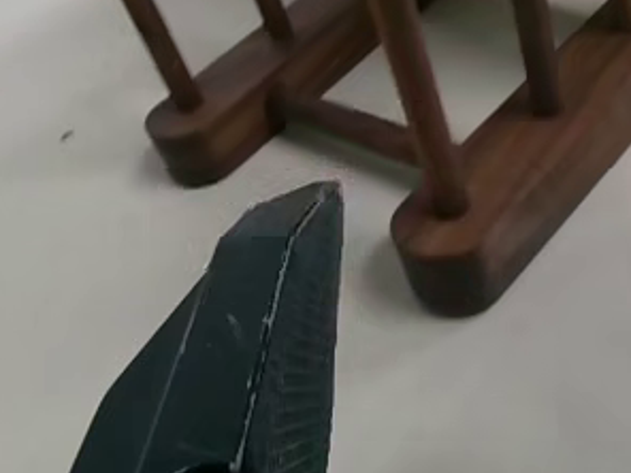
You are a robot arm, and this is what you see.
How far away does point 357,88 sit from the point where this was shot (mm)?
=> About 255 mm
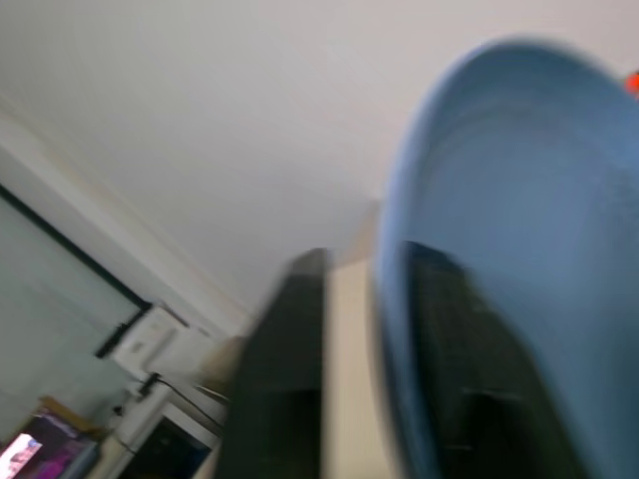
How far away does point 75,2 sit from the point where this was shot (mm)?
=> About 858 mm
